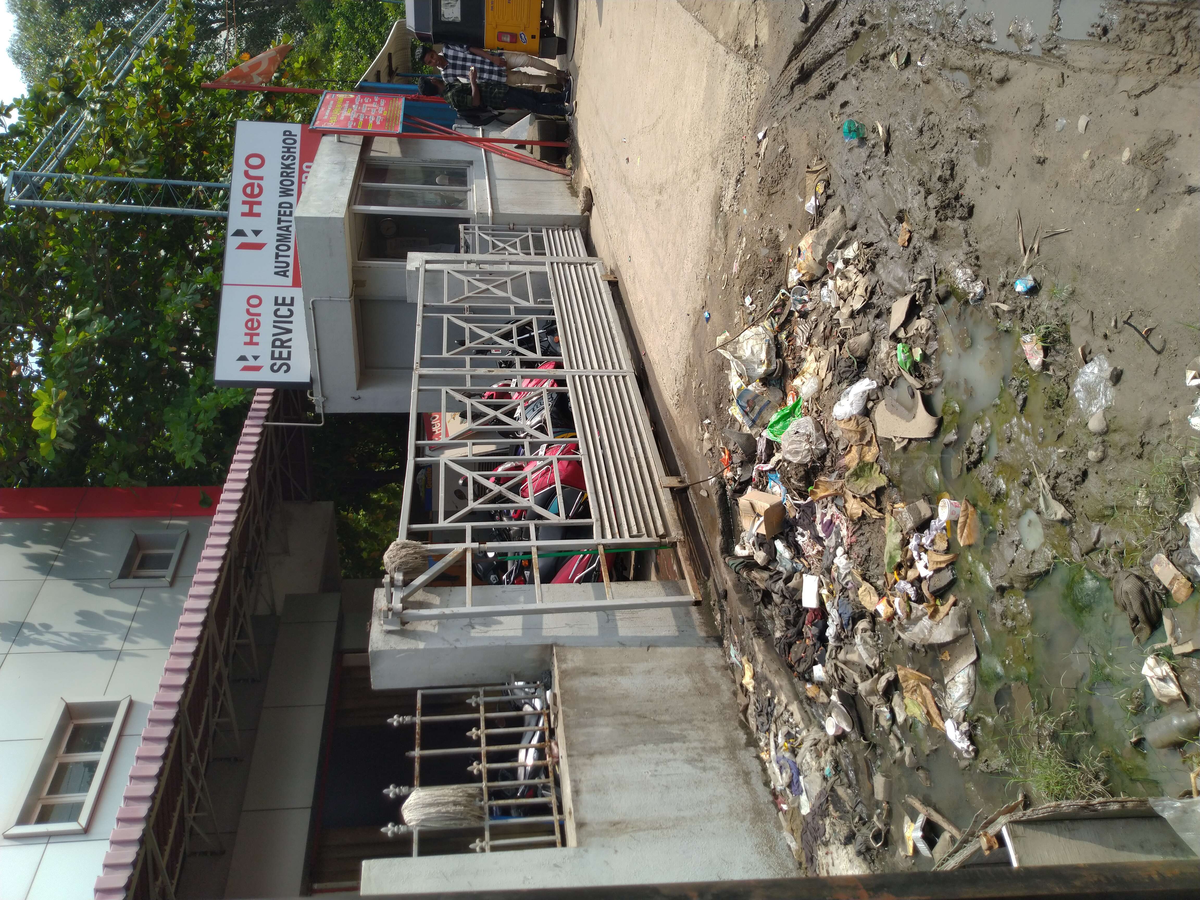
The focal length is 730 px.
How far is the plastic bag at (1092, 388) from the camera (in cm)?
185.0
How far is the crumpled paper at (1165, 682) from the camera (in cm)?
165.0
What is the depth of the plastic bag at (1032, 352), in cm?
203.1
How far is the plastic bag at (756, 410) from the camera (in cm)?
358.6
